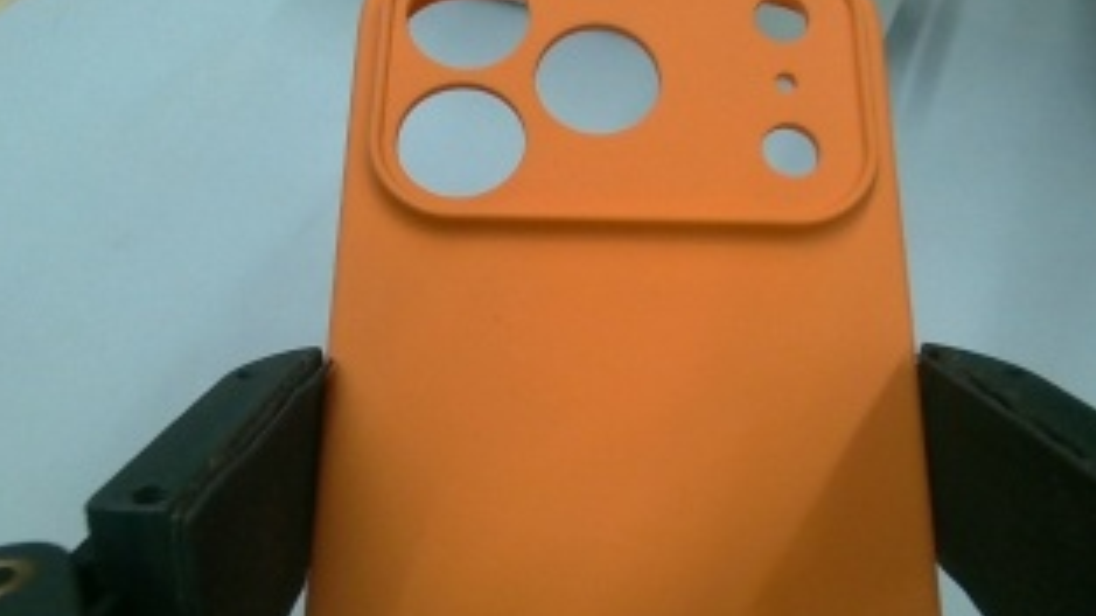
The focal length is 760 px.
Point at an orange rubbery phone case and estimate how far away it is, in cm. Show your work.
Position in the image: (625, 582)
Opposite edges: (334, 353), (912, 353)
Apparent span = 912 − 334 = 578 px
Actual span ≈ 6.6 cm
Depth = focal length × actual span / apparent span = 760 × 6.6 / 578 = 8.7 cm
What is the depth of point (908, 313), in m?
0.089
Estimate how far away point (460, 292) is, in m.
0.088
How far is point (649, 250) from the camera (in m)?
0.089
